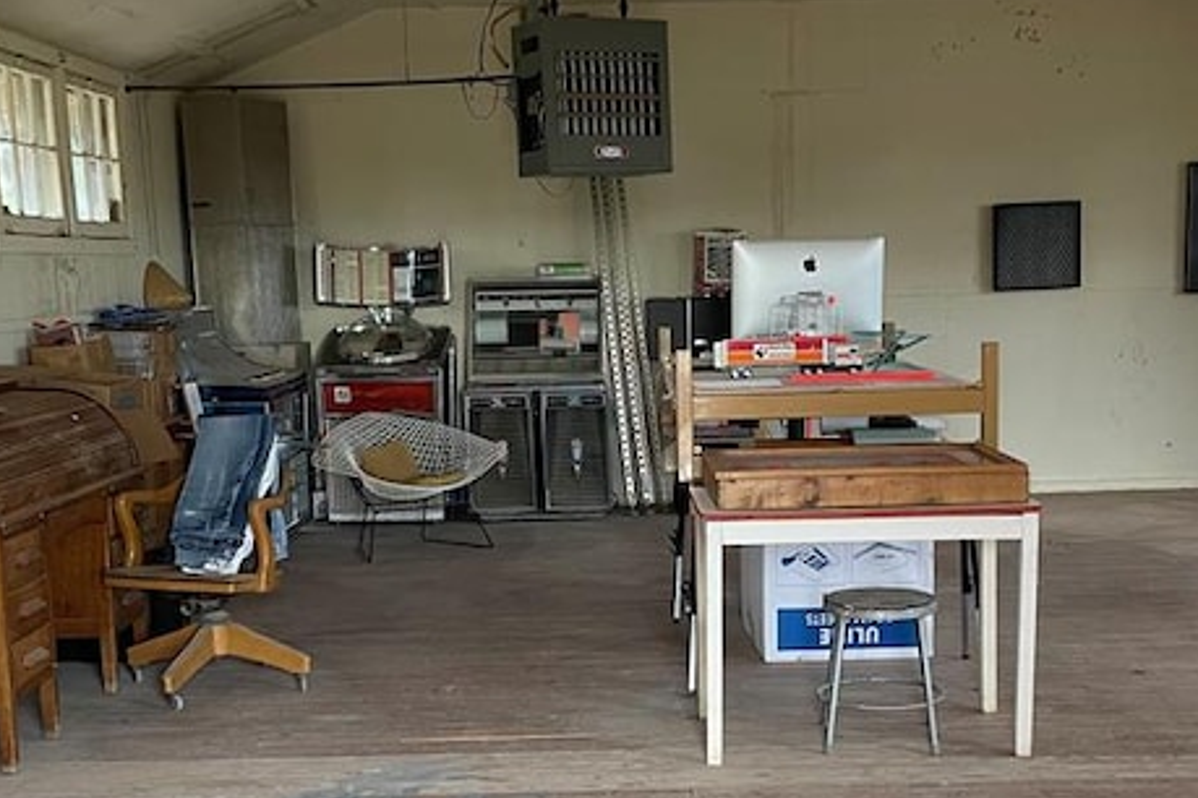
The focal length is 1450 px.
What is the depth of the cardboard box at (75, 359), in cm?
589.8
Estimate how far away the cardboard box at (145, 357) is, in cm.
649.8
